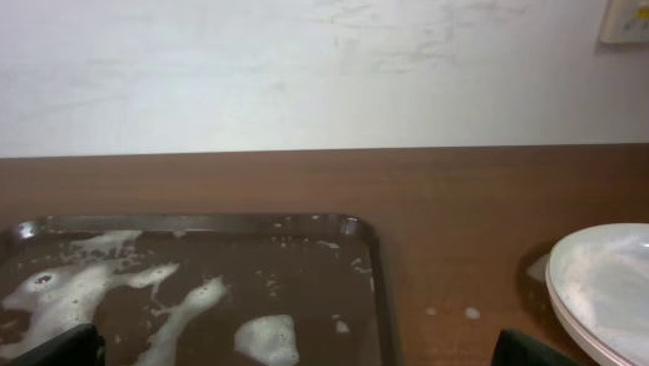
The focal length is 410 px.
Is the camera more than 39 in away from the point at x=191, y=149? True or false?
false
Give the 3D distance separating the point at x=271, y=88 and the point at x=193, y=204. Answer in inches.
8.2 in
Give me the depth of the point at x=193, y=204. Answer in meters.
0.490 m
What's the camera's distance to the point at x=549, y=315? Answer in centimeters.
32.5 cm
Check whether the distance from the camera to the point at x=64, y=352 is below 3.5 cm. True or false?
false
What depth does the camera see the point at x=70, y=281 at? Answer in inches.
14.2 in
